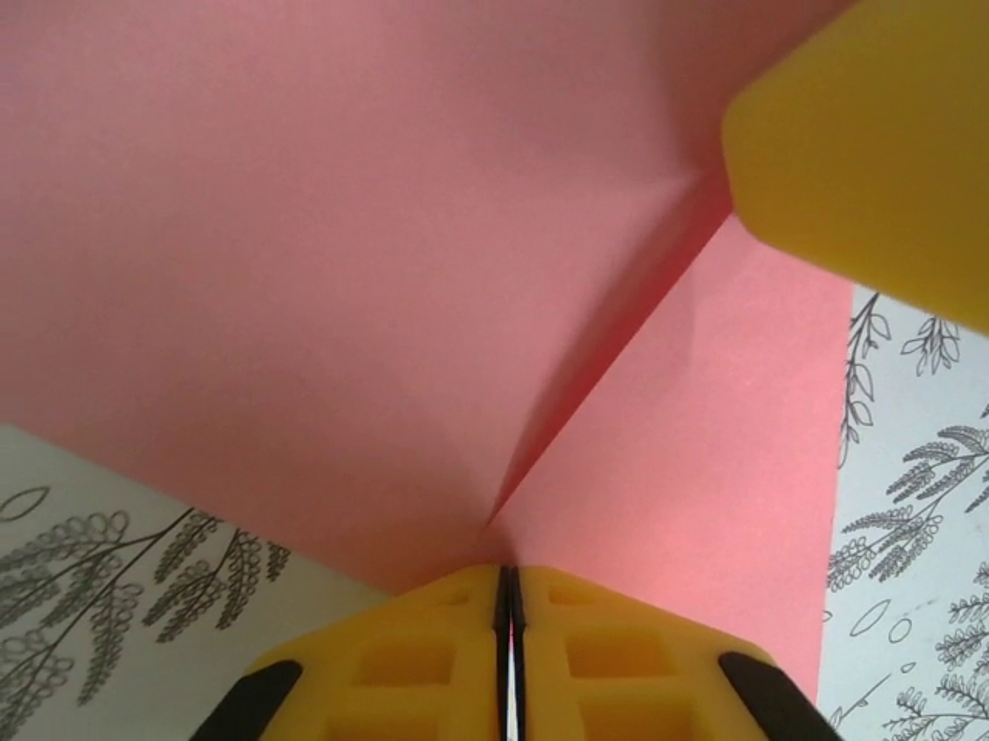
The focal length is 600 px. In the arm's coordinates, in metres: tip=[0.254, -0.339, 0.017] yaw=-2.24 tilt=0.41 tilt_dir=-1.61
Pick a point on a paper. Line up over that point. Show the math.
Paper: at (904, 664)
Spot straight below the gripper: (507, 585)
Gap right in the image ≈ 0.096 m
Gap up in the image ≈ -0.042 m
Image right, in the arm's axes = (cos(yaw), sin(yaw)) = (cos(-2.24), sin(-2.24)) = (-0.620, -0.784)
Image up, in the arm's axes = (-sin(yaw), cos(yaw)) = (0.784, -0.620)
Move = gap right × image right + gap up × image up = 0.096 × (-0.620, -0.784) + (-0.042) × (0.784, -0.620) = (-0.092, -0.049) m
New position = tip + move = (0.254, -0.339) + (-0.092, -0.049) = (0.162, -0.388) m
Length of the move = √((-0.092)² + (-0.049)²) = 0.104 m
Lined up before moving (within 0.02 m)? 0.104 ≥ 0.02, so no
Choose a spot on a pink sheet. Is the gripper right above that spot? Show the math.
Pink sheet: at (328, 247)
Spot straight below the gripper: (507, 585)
Gap right in the image ≈ -0.023 m
Gap up in the image ≈ 0.053 m
Image right, in the arm's axes = (cos(yaw), sin(yaw)) = (cos(-2.24), sin(-2.24)) = (-0.620, -0.784)
Image up, in the arm's axes = (-sin(yaw), cos(yaw)) = (0.784, -0.620)
Move = gap right × image right + gap up × image up = -0.023 × (-0.620, -0.784) + 0.053 × (0.784, -0.620) = (0.056, -0.015) m
New position = tip + move = (0.254, -0.339) + (0.056, -0.015) = (0.310, -0.354) m
Length of the move = √(0.056² + (-0.015)²) = 0.058 m
Lined up (within 0.02 m)? 0.058 ≥ 0.02, so no
